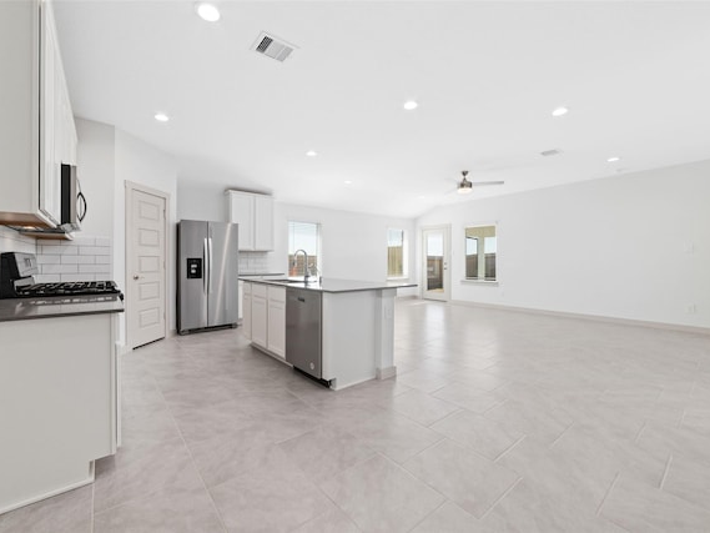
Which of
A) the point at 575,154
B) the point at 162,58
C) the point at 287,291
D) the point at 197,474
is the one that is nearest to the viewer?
the point at 197,474

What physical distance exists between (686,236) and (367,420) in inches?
248

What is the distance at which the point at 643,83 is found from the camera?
2.98 m

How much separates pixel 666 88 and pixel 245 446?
4.67 metres

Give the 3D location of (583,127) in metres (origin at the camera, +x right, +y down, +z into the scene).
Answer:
(2.74, -1.67, 3.93)

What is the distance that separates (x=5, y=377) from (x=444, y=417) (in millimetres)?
2485

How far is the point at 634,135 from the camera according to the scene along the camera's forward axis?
4195mm

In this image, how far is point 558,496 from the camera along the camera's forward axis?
61.7 inches

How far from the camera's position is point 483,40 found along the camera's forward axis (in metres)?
2.34

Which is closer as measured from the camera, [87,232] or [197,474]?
[197,474]

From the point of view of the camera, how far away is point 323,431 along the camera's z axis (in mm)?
2118

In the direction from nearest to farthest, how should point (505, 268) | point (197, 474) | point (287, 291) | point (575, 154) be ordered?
point (197, 474) < point (287, 291) < point (575, 154) < point (505, 268)

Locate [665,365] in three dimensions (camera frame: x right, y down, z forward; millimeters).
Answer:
(3396, 1083, 3614)

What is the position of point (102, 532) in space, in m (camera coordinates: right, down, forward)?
(-1.05, 1.10, 1.28)

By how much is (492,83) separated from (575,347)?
3504mm

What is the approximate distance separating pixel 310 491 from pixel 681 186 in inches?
282

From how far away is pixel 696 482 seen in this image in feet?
5.57

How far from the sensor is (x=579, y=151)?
477 cm

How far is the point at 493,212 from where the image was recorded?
25.5 feet

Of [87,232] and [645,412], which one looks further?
[87,232]

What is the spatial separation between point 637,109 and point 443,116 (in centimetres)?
201

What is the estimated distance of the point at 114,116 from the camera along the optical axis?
11.0 ft

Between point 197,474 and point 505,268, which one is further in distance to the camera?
point 505,268
